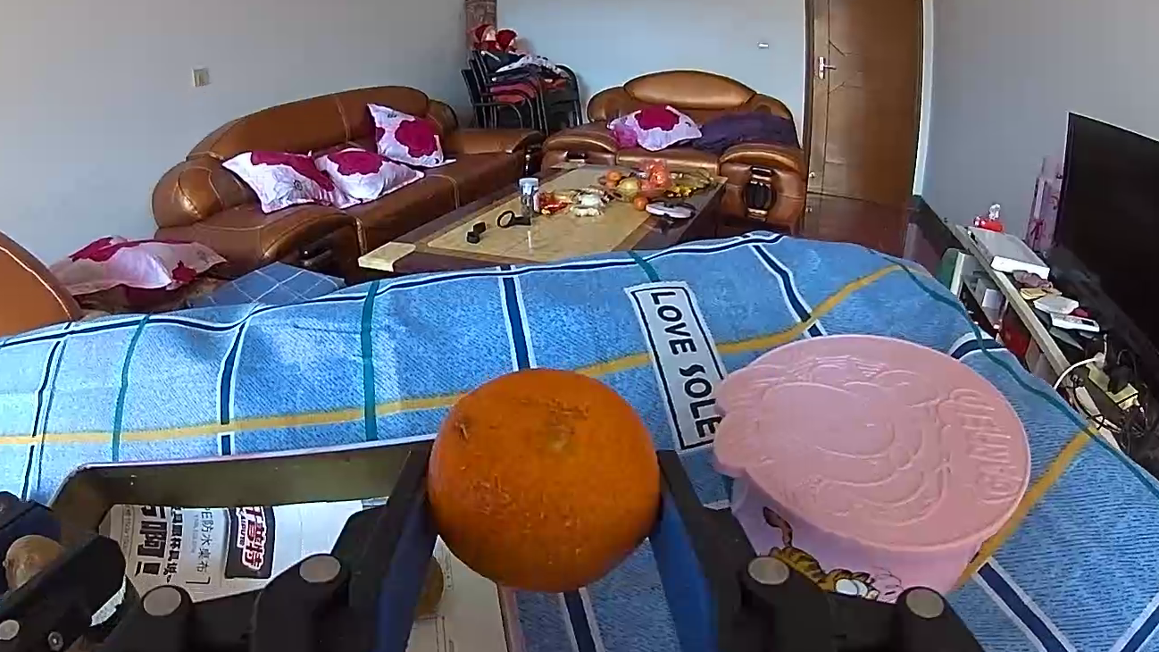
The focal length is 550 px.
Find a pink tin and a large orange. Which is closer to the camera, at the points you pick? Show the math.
Pink tin: at (871, 457), depth ≈ 12.7 cm
Large orange: at (544, 486), depth ≈ 9.2 cm
Compare the depths: 9.2 < 12.7
Answer: large orange
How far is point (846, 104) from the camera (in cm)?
326.9
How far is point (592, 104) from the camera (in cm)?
357.0
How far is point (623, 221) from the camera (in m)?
1.610
